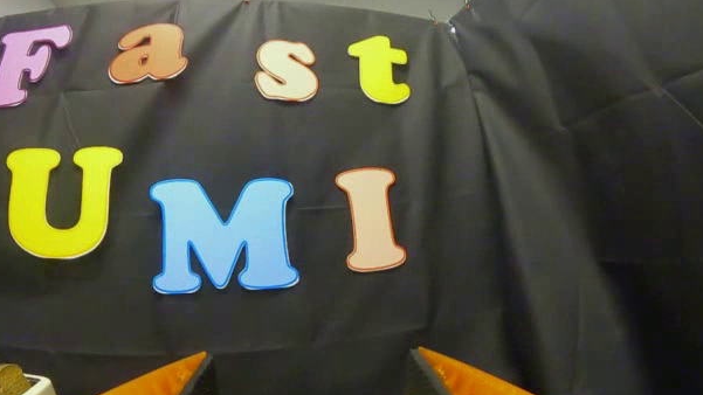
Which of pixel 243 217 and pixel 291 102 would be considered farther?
pixel 291 102

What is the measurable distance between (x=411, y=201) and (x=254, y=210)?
1.450ft

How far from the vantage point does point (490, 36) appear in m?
1.133

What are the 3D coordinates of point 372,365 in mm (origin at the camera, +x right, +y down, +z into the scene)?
(68, 507, 912)

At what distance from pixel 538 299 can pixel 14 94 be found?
5.211ft

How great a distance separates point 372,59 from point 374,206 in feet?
1.888

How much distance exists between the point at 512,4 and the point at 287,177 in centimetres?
94.3

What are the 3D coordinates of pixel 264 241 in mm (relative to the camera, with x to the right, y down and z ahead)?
(-215, 125, 916)

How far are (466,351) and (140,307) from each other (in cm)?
85.8

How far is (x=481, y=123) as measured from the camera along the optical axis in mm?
1134

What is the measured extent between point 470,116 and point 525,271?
0.587m

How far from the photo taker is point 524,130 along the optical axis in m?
0.998

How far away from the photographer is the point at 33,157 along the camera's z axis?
722 mm

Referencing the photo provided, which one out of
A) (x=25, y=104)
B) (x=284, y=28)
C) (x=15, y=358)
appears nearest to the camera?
(x=15, y=358)

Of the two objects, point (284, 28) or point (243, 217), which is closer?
point (243, 217)

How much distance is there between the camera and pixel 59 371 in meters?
0.623

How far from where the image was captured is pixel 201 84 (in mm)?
968

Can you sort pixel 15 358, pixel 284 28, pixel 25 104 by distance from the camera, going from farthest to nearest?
pixel 284 28 → pixel 25 104 → pixel 15 358

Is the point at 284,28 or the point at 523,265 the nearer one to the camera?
the point at 523,265

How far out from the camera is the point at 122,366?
70.5 centimetres

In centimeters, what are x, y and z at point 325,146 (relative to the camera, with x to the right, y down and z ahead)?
(-7.0, -16.2, 104.2)

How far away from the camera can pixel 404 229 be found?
105.6 centimetres

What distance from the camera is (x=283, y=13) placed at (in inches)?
45.19
